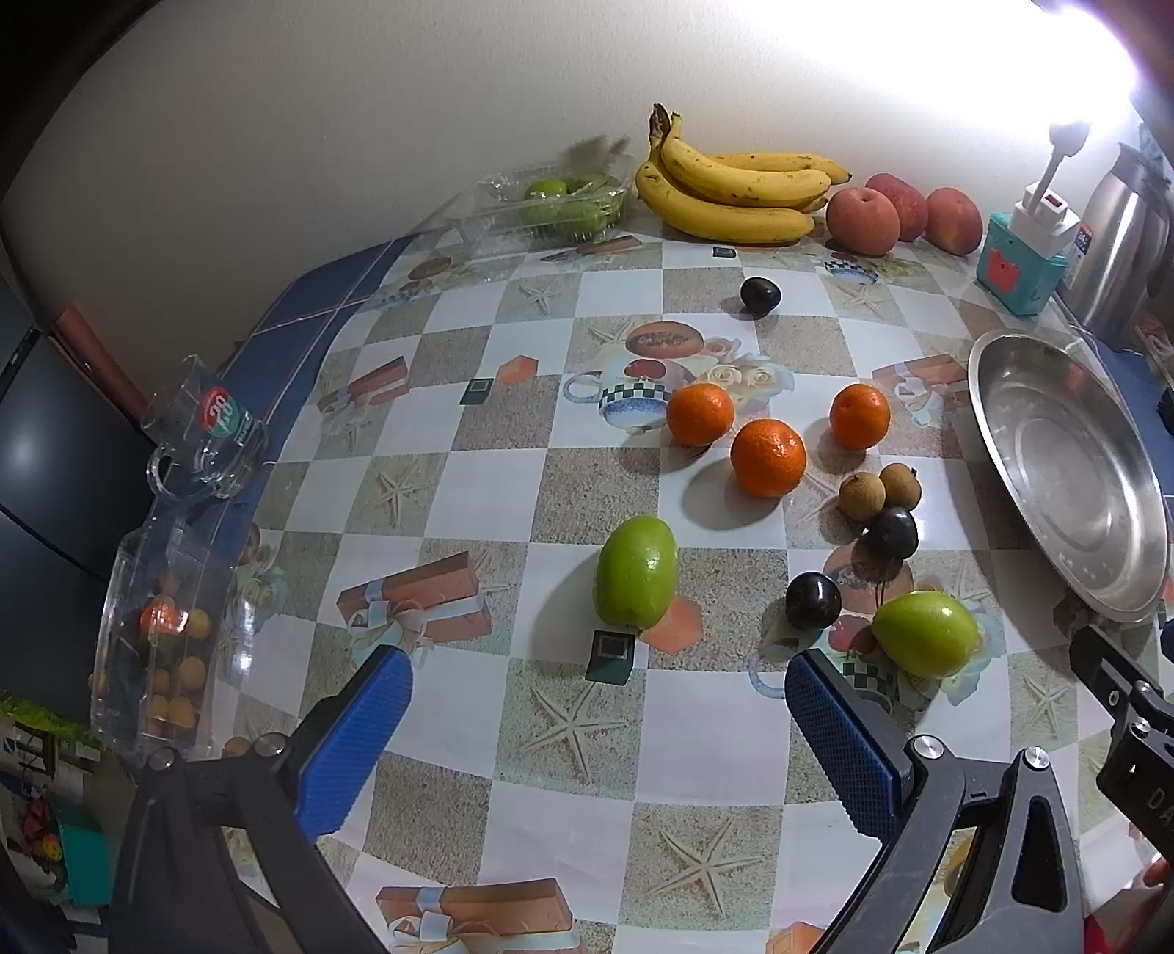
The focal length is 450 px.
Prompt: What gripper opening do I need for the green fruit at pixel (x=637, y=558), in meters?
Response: approx. 0.035 m

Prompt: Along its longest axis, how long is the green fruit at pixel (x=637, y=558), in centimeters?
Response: approx. 5.0 cm

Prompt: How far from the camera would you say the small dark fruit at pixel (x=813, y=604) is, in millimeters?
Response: approx. 179 mm

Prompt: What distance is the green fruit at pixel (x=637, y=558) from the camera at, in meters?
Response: approx. 0.189 m

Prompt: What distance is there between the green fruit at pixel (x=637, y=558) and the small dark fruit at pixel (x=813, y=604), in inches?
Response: approx. 3.2 in

